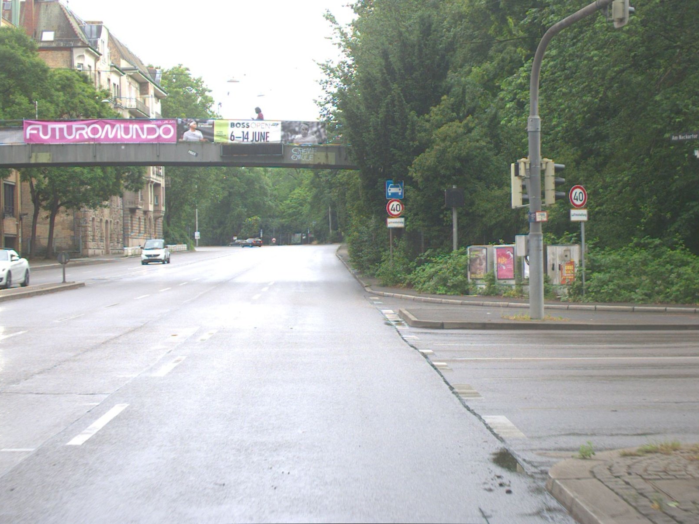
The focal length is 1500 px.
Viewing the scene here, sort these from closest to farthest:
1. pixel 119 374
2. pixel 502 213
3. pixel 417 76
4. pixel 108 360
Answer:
pixel 119 374 → pixel 108 360 → pixel 502 213 → pixel 417 76

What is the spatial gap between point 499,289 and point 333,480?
32465mm

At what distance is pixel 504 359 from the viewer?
2013 centimetres

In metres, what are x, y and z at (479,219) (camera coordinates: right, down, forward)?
(4.05, -1.32, 46.70)

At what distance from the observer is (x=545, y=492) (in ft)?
30.6

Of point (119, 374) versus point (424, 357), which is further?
point (424, 357)

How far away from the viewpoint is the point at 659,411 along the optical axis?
45.5 ft

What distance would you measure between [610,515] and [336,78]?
163ft

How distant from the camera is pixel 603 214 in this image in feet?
150

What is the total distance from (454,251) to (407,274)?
202cm

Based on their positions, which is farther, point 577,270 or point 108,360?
point 577,270

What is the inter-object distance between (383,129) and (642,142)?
8.51m

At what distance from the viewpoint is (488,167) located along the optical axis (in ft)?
158

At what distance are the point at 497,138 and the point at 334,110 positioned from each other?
37.7ft

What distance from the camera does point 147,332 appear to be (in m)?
25.3

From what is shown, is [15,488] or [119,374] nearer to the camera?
[15,488]

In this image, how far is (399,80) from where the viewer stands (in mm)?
48661

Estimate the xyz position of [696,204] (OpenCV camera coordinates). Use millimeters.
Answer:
(9848, -1628, 42569)

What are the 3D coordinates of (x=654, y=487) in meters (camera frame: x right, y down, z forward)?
(1.82, 1.34, 8.94)

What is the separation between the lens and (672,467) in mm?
9529

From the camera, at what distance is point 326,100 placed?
58.0 metres

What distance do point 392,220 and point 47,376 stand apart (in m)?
39.0

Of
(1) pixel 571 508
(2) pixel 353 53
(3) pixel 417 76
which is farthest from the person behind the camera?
(2) pixel 353 53
